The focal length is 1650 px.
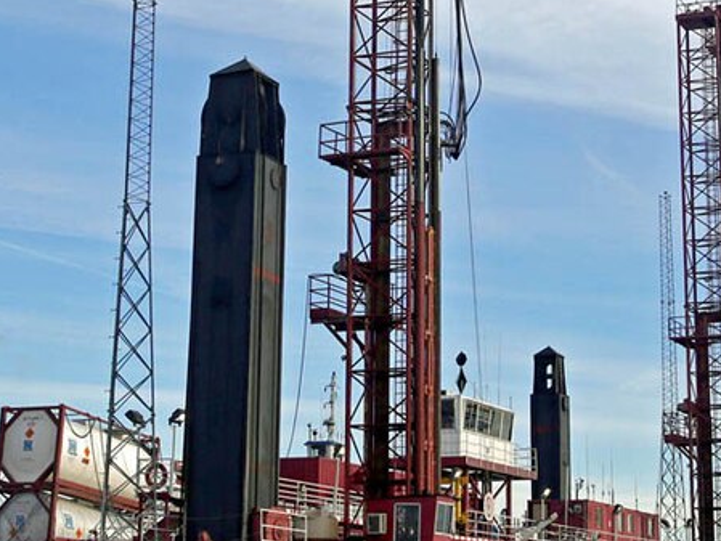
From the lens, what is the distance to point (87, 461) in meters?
54.6

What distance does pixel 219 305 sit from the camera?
4113 cm

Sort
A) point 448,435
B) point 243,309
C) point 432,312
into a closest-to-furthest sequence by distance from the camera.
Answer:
1. point 243,309
2. point 432,312
3. point 448,435

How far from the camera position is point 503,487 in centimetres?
7460

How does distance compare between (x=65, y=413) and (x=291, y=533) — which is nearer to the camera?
(x=291, y=533)

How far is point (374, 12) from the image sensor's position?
50.4 m

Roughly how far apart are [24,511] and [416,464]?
14470mm

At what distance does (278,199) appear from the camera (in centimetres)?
4244

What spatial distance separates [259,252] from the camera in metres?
41.3

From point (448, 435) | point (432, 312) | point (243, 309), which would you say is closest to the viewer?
point (243, 309)

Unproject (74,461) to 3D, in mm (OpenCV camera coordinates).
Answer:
(-8953, 6035, 53965)

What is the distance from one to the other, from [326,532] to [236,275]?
773 cm

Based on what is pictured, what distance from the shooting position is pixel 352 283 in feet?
157

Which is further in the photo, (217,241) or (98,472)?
(98,472)

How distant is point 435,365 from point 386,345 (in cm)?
154

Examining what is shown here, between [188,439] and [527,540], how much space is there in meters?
12.9

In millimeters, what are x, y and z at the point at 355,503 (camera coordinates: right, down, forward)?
(-114, 7102, 50988)

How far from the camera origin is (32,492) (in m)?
53.7

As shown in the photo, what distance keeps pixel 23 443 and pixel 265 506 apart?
16.0 metres

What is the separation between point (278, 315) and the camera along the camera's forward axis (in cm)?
4159

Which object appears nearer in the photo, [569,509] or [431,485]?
[431,485]

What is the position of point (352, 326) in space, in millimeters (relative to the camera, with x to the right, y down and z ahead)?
(-206, 1615, 47966)

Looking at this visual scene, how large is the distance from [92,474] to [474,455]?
2071 centimetres
